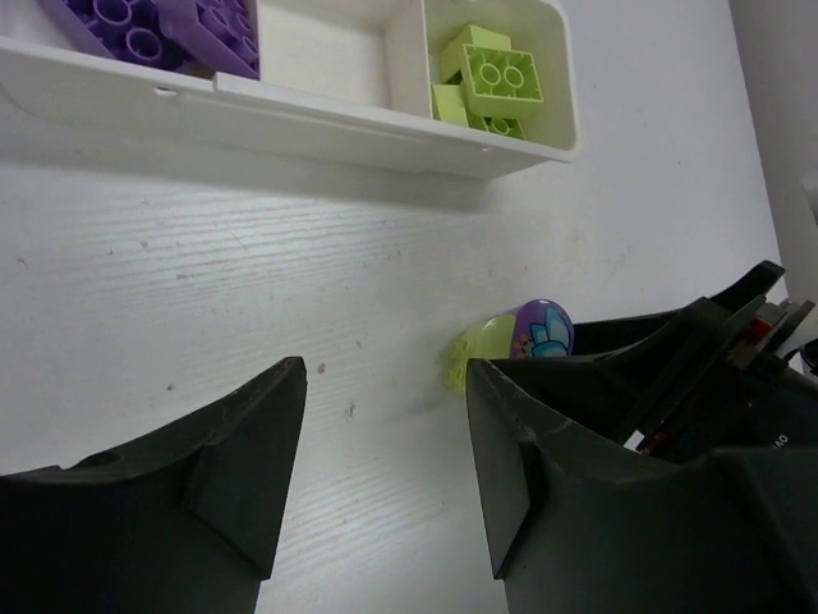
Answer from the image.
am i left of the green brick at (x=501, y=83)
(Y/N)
Y
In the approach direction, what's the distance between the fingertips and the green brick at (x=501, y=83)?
The green brick at (x=501, y=83): 0.194 metres.
